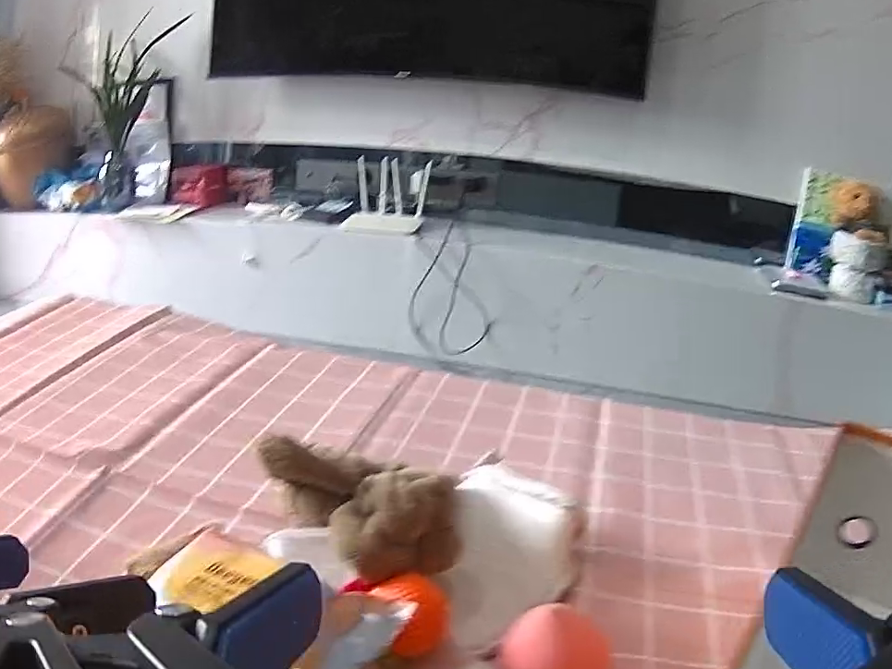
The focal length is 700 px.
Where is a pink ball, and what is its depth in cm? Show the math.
Location: (554, 650)
Endpoints: (498, 656), (610, 656)
Size in the image = 610 - 498 = 112 px
Real size ≈ 5.2 cm
Depth = focal length * real size / size in the image = 700 * 5.2 / 112 = 32.5 cm
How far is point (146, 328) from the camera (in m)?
0.681
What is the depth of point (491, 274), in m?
1.585
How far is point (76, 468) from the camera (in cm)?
42.9
